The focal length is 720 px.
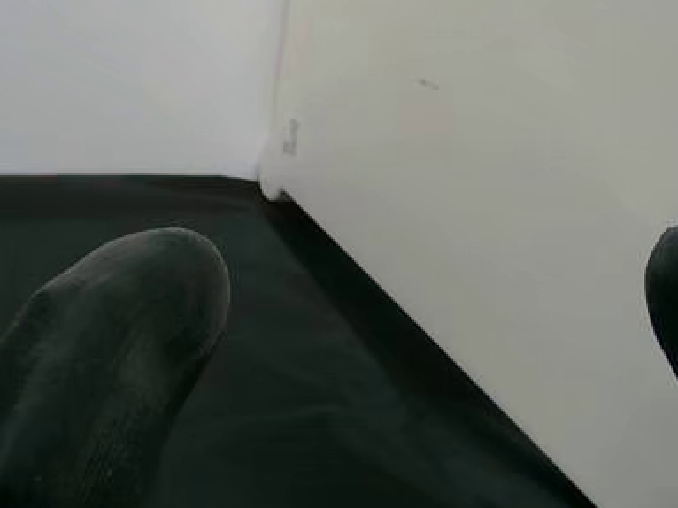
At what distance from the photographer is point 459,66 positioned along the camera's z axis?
0.369m

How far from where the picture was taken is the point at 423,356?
1.336 ft

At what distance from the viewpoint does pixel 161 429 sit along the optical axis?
0.257ft

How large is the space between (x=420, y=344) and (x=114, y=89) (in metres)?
0.269

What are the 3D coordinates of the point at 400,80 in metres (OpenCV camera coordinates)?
(0.037, -0.103, 0.421)

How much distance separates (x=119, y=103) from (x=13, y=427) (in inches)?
18.49

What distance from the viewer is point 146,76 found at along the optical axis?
0.496 meters

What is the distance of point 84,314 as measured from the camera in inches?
2.81

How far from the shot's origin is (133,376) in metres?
0.071

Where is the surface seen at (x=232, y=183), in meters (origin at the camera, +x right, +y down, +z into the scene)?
(-0.081, -0.055, 0.555)

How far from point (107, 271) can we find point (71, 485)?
25 mm

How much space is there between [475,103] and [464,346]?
0.128 meters

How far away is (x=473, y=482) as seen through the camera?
1.037 feet

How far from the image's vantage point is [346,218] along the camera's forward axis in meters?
0.493

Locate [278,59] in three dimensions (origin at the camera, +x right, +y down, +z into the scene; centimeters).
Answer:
(-4.4, -14.3, 52.5)

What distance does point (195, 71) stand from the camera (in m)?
0.507

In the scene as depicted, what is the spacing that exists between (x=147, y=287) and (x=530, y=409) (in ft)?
0.957

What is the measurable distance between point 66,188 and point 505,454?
0.343 m
